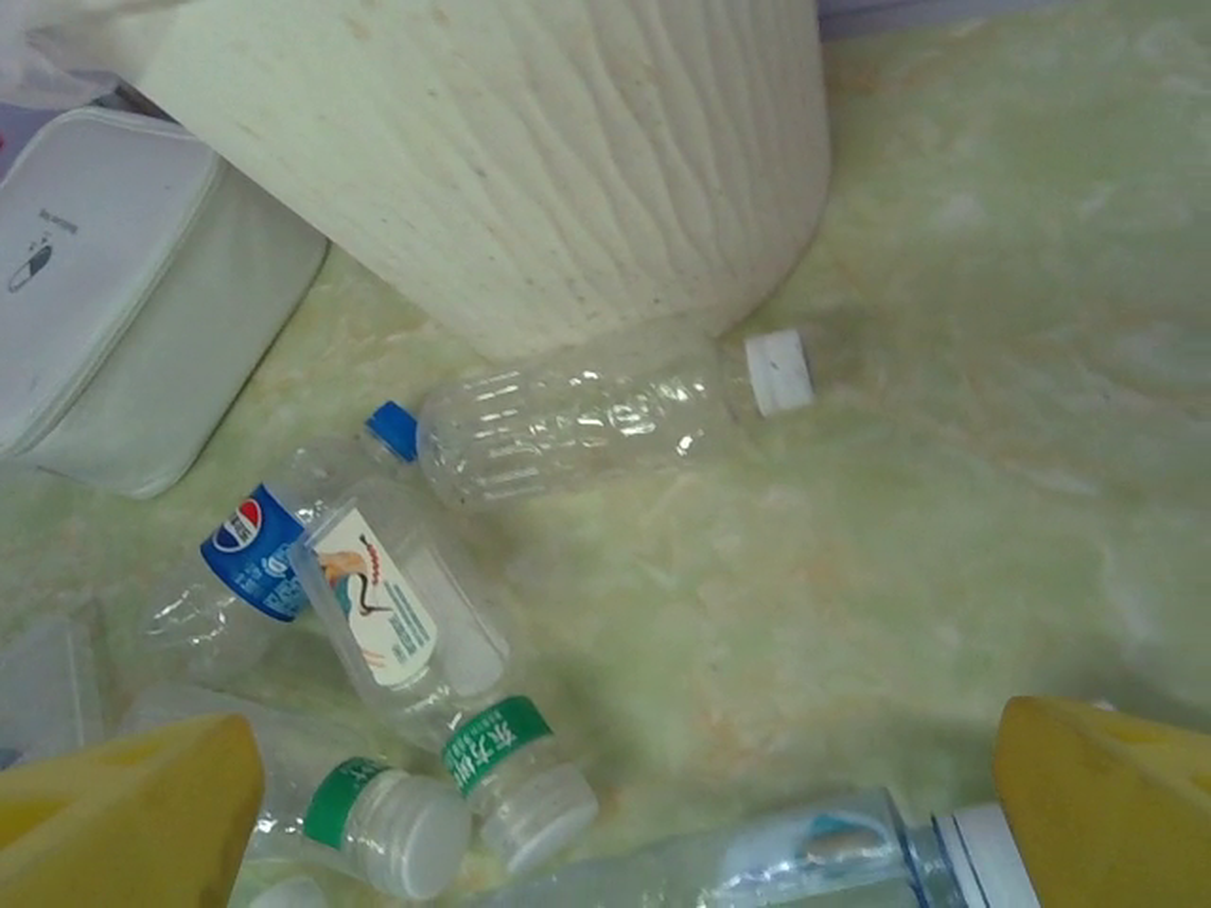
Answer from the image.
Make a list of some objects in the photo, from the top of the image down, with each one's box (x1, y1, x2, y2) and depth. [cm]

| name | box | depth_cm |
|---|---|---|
| white trash bin | [95, 0, 829, 359] | 23.0 |
| white zippered case | [0, 108, 327, 498] | 40.4 |
| clear plastic bottle | [416, 318, 819, 511] | 28.1 |
| clear plastic bottle | [140, 403, 414, 683] | 32.9 |
| clear plastic bottle | [291, 479, 598, 874] | 27.5 |
| clear plastic container | [0, 615, 104, 770] | 41.6 |
| clear plastic bottle | [123, 685, 471, 899] | 27.4 |
| clear plastic bottle | [469, 789, 1039, 908] | 22.3 |

